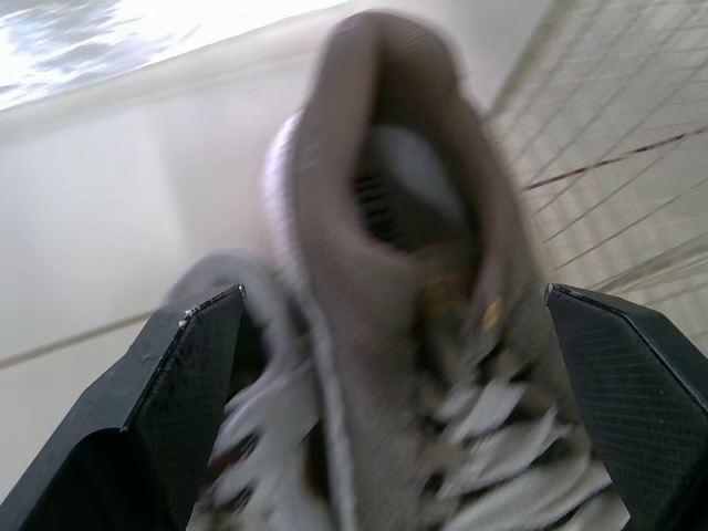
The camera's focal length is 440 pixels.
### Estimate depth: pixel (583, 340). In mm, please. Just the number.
87

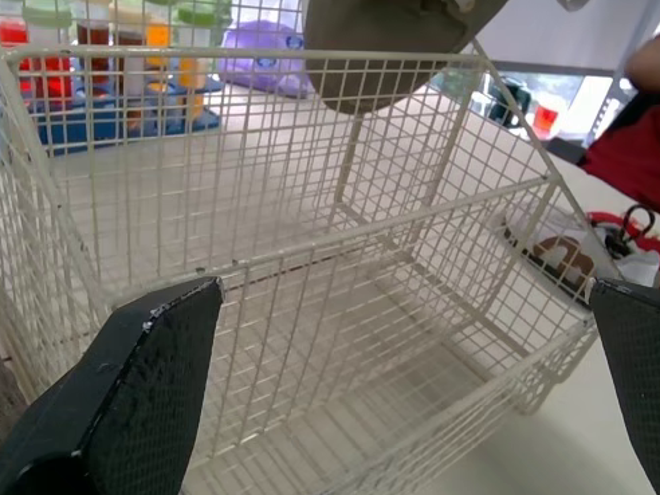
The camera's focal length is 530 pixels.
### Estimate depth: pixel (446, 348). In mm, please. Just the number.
343

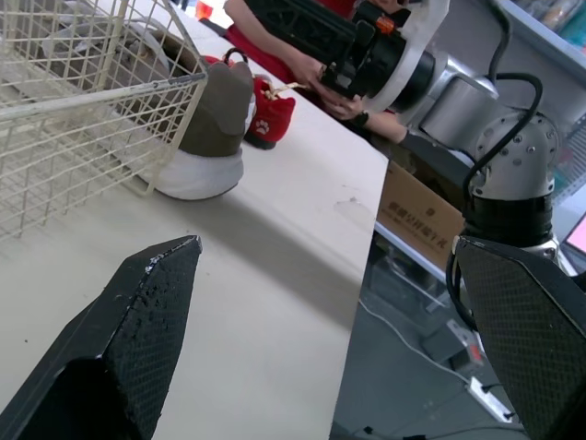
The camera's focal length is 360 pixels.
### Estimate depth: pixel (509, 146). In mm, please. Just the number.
266

